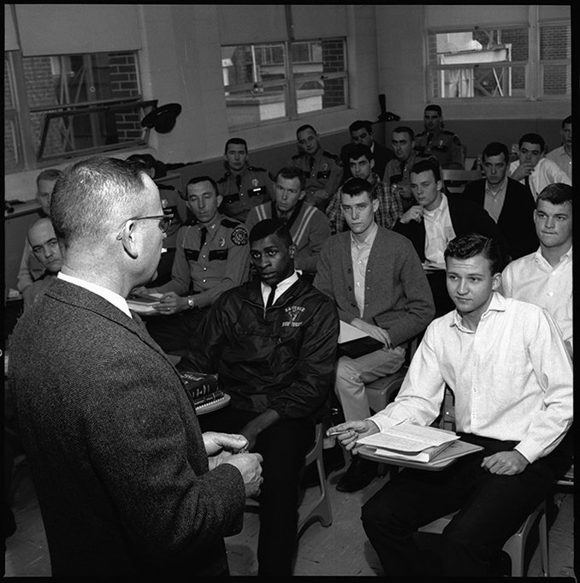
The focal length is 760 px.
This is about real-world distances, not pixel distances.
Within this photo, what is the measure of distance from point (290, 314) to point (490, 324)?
96 centimetres

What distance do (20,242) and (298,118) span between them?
4936 millimetres

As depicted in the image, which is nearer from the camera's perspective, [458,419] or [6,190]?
[458,419]

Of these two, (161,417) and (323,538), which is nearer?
(161,417)

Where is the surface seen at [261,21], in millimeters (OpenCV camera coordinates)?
(-364, -3424, 9664)

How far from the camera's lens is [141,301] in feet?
14.8

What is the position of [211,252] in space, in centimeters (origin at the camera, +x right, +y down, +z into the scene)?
(-50, -25, 491)

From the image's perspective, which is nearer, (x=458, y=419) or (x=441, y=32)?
(x=458, y=419)

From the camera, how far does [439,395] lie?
9.70ft

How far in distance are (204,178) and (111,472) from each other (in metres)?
3.81

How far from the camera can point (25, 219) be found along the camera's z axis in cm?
652

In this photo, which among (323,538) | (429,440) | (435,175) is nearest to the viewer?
(429,440)

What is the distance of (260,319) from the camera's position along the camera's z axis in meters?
3.51

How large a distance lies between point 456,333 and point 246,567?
1.30 meters

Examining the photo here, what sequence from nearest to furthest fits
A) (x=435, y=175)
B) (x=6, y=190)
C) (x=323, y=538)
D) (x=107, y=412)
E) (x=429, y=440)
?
(x=107, y=412) → (x=429, y=440) → (x=323, y=538) → (x=435, y=175) → (x=6, y=190)

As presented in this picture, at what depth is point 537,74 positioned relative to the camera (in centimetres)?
1041

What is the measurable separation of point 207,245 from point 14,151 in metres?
2.86

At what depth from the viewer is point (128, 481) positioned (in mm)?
1483

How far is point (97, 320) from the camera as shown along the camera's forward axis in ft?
5.05

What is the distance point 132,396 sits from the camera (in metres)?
1.48

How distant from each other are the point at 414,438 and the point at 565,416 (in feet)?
1.77

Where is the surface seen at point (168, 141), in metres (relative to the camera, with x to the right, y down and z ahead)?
(-1.32, -1.63, 8.30)

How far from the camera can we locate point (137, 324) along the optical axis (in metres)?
1.63
